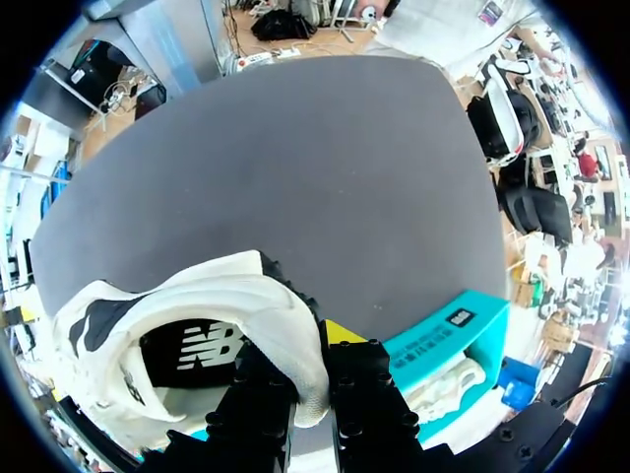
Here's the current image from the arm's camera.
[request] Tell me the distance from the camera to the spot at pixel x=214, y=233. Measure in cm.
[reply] 32.6 centimetres
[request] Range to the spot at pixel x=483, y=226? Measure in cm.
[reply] 42.4 centimetres
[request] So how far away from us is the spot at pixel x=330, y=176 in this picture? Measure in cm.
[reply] 35.4 centimetres
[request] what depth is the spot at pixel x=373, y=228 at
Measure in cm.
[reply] 37.0 centimetres
